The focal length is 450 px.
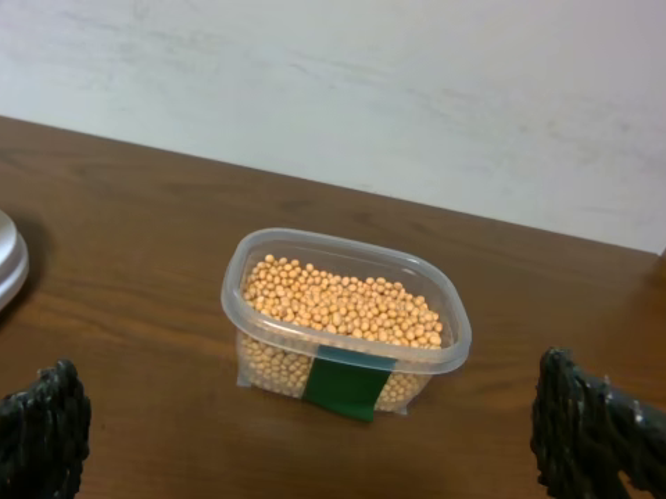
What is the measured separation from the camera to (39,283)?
1.092 ft

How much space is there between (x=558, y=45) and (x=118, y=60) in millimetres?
531

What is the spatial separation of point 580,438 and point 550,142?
2.020ft

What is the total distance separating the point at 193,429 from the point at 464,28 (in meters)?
0.516

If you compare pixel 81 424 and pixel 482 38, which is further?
pixel 482 38

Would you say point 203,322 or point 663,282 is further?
point 663,282

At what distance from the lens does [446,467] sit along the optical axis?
0.281 meters

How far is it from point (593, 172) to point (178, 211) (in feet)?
1.813

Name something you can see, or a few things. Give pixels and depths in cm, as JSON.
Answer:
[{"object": "pale wall", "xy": [348, 83], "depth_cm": 56.0}]

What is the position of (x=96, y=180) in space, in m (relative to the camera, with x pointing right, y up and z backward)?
(-0.266, 0.077, -0.488)

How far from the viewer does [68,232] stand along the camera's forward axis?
0.397 m

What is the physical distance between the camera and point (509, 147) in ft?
2.015

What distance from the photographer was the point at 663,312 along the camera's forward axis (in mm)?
516

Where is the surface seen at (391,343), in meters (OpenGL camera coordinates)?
(0.036, -0.058, -0.283)

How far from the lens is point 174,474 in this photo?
236mm

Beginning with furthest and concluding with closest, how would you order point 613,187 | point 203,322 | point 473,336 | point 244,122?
1. point 613,187
2. point 244,122
3. point 473,336
4. point 203,322

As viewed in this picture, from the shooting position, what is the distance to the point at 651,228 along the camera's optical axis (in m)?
0.691

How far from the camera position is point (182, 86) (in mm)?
548
